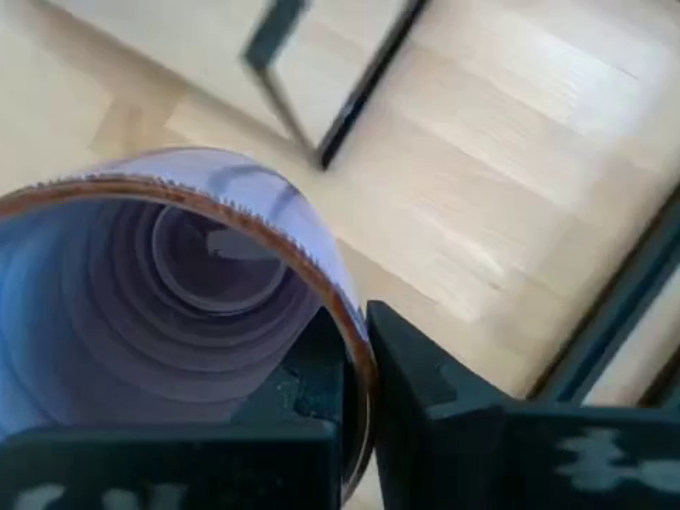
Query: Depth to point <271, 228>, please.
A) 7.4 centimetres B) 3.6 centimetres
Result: A
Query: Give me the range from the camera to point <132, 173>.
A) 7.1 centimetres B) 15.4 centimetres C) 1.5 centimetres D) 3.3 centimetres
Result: A
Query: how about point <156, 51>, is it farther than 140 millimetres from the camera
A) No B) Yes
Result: B
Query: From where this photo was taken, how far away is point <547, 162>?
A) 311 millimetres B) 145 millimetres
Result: A
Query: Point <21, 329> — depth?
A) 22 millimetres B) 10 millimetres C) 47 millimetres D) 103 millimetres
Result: D
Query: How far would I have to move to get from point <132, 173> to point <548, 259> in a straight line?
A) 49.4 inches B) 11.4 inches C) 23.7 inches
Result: B
